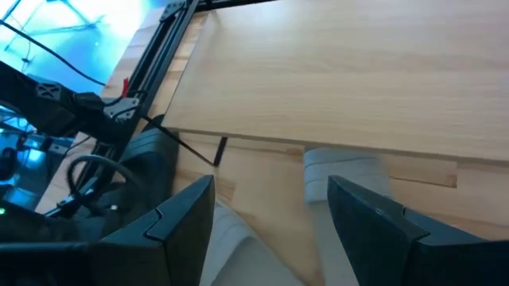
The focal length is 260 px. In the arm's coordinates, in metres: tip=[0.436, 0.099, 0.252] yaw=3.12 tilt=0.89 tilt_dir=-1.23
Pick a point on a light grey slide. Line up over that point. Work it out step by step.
Light grey slide: pixel (355, 165)
Where the gripper would land: (326, 223)
Error right in the image ≈ 0.026 m
Error up in the image ≈ 0.090 m
Image right, in the arm's axes = (cos(yaw), sin(yaw)) = (cos(3.12), sin(3.12)) = (-1.000, 0.022)
Image up, in the arm's axes = (-sin(yaw), cos(yaw)) = (-0.022, -1.000)
Move = error right × image right + error up × image up = 0.026 × (-1.000, 0.022) + 0.090 × (-0.022, -1.000) = (-0.028, -0.089) m
Target = tip + move = (0.436, 0.099) + (-0.028, -0.089) = (0.408, 0.010) m
Length of the move = √((-0.028)² + (-0.089)²) = 0.093 m
Lined up already (within 0.02 m)? 0.093 ≥ 0.02, so no
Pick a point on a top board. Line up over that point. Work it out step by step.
Top board: pixel (370, 75)
Where the gripper would land: (326, 223)
Error right in the image ≈ 0.057 m
Error up in the image ≈ 0.134 m
Image right, in the arm's axes = (cos(yaw), sin(yaw)) = (cos(3.12), sin(3.12)) = (-1.000, 0.022)
Image up, in the arm's axes = (-sin(yaw), cos(yaw)) = (-0.022, -1.000)
Move = error right × image right + error up × image up = 0.057 × (-1.000, 0.022) + 0.134 × (-0.022, -1.000) = (-0.060, -0.133) m
Target = tip + move = (0.436, 0.099) + (-0.060, -0.133) = (0.376, -0.034) m
Length of the move = √((-0.060)² + (-0.133)²) = 0.146 m
Lined up already (within 0.02 m)? 0.146 ≥ 0.02, so no
